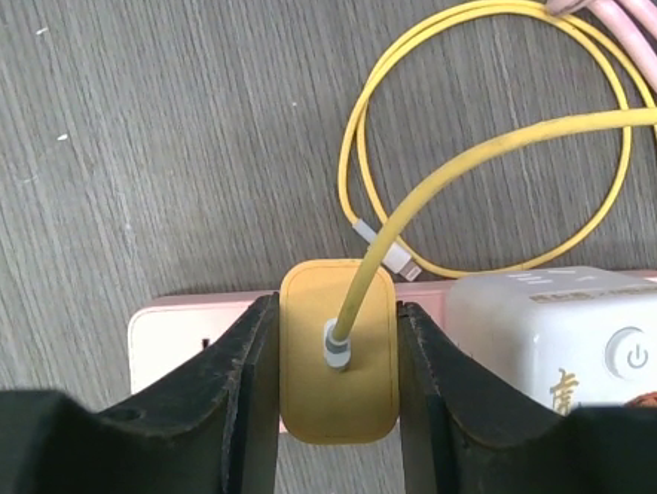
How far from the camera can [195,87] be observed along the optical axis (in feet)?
0.658

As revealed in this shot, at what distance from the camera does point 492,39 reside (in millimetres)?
212

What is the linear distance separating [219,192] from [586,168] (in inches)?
5.51

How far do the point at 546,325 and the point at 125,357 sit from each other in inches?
5.61

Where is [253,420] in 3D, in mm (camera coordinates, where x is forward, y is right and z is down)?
(102, -13, 30)

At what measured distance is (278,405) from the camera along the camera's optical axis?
136mm

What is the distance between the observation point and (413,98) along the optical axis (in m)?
0.211

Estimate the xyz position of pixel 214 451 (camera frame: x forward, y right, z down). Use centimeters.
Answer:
(7.6, -1.5, 2.6)

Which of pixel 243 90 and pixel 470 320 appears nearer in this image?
pixel 470 320

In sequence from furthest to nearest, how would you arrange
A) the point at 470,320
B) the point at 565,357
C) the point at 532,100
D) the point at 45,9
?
1. the point at 532,100
2. the point at 45,9
3. the point at 470,320
4. the point at 565,357

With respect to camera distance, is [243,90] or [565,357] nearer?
[565,357]

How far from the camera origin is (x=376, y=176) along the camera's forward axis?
21.2 cm

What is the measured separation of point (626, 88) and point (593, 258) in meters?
0.067

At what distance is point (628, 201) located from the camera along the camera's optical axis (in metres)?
0.226

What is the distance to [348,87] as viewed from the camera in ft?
0.680

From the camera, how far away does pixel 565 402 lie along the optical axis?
136mm

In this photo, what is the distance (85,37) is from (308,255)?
0.341 ft

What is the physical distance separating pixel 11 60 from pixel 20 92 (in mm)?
11

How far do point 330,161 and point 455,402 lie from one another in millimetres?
138

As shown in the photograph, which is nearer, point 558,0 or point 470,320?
point 470,320

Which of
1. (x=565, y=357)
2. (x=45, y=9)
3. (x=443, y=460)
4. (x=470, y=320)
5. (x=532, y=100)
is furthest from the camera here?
(x=532, y=100)

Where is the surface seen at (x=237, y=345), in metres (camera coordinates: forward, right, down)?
(0.110, -0.017, 0.019)

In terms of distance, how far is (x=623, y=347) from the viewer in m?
0.135
